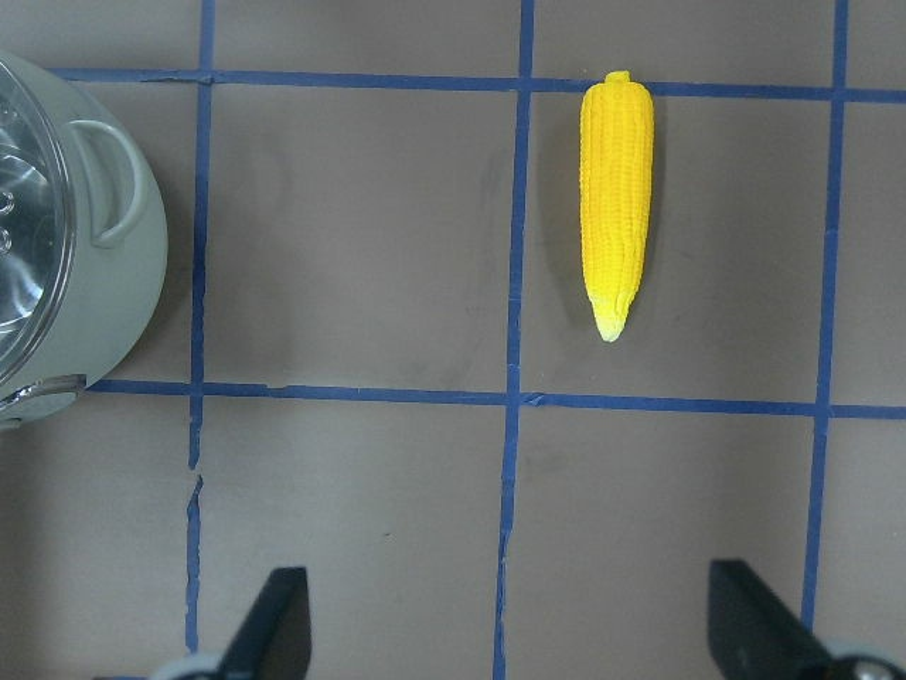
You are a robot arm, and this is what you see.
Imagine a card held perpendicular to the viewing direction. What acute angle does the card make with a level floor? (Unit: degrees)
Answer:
around 3°
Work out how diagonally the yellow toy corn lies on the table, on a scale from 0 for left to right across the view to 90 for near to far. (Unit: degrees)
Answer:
around 90°
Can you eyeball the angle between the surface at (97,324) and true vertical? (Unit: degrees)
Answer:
around 2°
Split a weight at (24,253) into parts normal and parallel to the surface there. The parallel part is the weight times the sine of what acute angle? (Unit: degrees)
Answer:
around 14°
